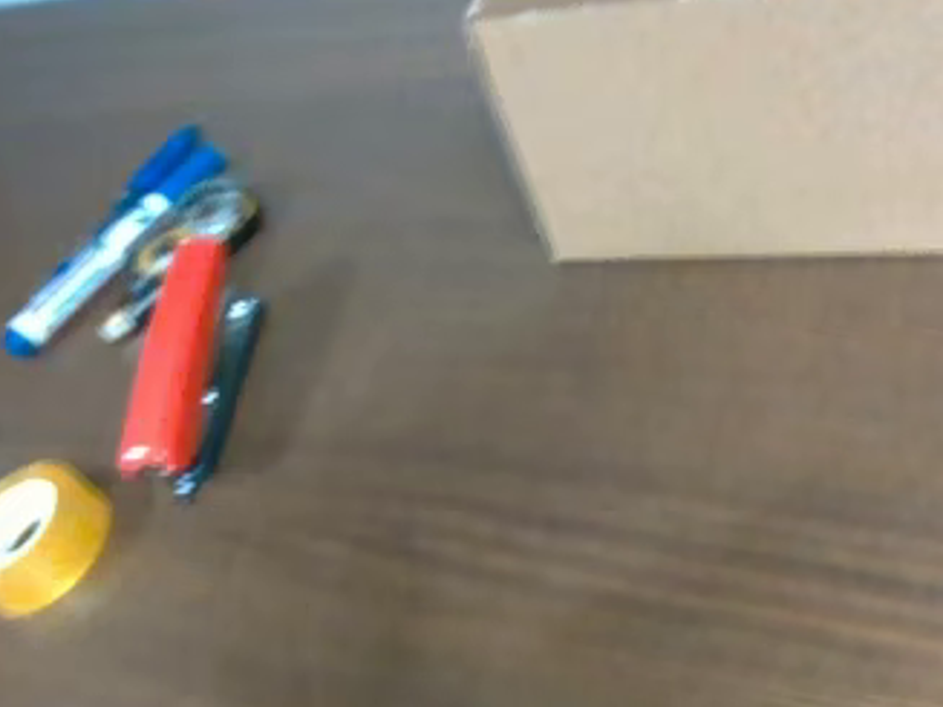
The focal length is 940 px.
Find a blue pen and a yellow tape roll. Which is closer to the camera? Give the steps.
Blue pen: pixel (79, 278), depth ≈ 43.9 cm
Yellow tape roll: pixel (36, 529), depth ≈ 33.9 cm
Comparison: 33.9 < 43.9
Closer to the camera: yellow tape roll
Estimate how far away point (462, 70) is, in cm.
47.1
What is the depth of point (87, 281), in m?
0.442
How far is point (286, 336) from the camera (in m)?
0.391
